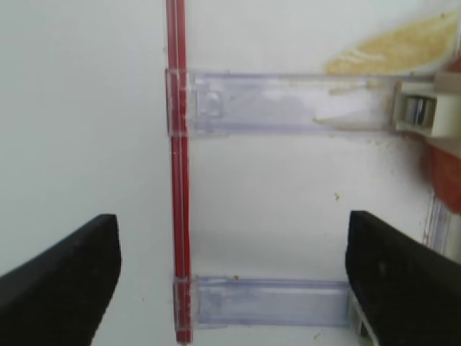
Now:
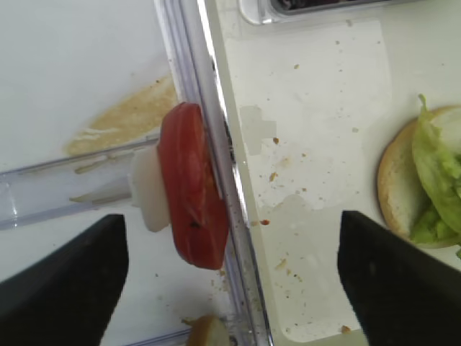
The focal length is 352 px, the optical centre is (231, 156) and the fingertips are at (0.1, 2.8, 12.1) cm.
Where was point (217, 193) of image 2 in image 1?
out of view
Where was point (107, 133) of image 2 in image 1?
[371, 59]
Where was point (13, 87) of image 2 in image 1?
out of view
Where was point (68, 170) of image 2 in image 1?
[322, 88]
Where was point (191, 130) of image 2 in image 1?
out of view
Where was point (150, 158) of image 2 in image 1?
out of view
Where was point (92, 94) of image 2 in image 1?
[374, 13]
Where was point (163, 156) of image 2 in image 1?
out of view
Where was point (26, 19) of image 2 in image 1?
out of view
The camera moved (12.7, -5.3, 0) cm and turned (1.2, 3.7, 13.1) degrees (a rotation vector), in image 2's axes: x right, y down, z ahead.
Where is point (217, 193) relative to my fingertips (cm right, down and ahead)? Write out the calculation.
In image 1: out of view, so can't triangulate
Depth by eye ≈ 18.8 cm
Right of the camera = (x - centre x) × depth / focal length = (217 - 231) × 18.8 / 352 = -0.7 cm
Down from the camera = (y - centre y) × depth / focal length = (193 - 156) × 18.8 / 352 = 2.0 cm
From the fingertips = (right, down, depth) - fingertips = (-0.7, 2.0, 18.8) - (0.1, 2.8, 12.1) = (-0.8, -0.8, 6.7) cm
Would closing now pinch that exact spot? no
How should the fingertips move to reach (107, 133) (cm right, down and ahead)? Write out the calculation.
In image 1: (371, 59)
Lens distortion: small
Without the rotation = (371, 59) rotated by (-1.2, -3.7, -13.1) degrees = (321, 43)
Shift in x = 321 - 107 = 214 px
Pixels from centre = 321 - 231 = 90 px
Depth = (focal length × move right - pixels from centre × move ahead) / shift = (352 × 12.7 - 90 × 0) / 214 = (4470.4 - 0) / 214 = 4470.4 / 214 = 20.9 cm
Right of the camera = (x - centre x) × depth / focal length = (107 - 231) × 20.9 / 352 = -7.4 cm
Down from the camera = (y - centre y) × depth / focal length = (133 - 156) × 20.9 / 352 = -1.4 cm
From the fingertips = (right, down, depth) - fingertips = (-7.4, -1.4, 20.9) - (0.1, 2.8, 12.1) = (-7.5, -4.2, 8.8) cm
Would closing now pinch that exact spot? no
